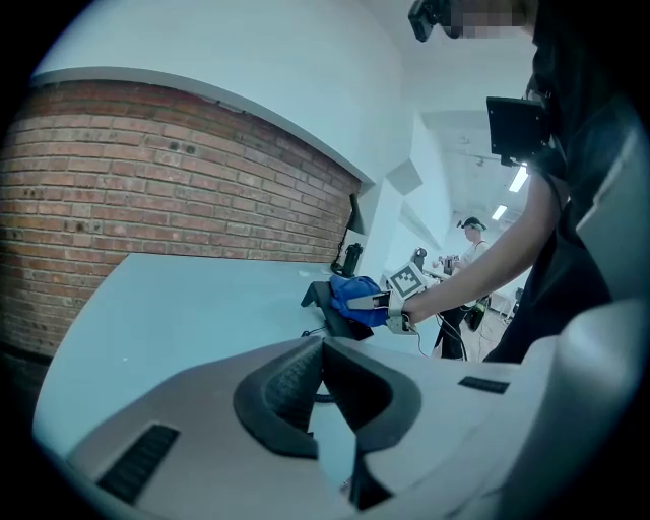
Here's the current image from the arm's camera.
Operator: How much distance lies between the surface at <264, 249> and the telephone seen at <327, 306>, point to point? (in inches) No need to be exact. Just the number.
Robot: 21
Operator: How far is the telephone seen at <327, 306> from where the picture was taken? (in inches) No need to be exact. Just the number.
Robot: 16
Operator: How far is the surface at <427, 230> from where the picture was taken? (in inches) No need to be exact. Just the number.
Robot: 92
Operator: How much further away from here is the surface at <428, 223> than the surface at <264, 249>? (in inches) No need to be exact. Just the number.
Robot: 56
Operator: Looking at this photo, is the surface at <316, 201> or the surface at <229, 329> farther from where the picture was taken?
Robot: surface at <316, 201>
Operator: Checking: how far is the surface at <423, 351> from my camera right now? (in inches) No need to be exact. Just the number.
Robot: 15
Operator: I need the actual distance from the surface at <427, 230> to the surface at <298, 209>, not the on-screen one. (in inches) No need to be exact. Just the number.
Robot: 96
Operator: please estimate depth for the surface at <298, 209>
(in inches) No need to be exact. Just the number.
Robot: 33
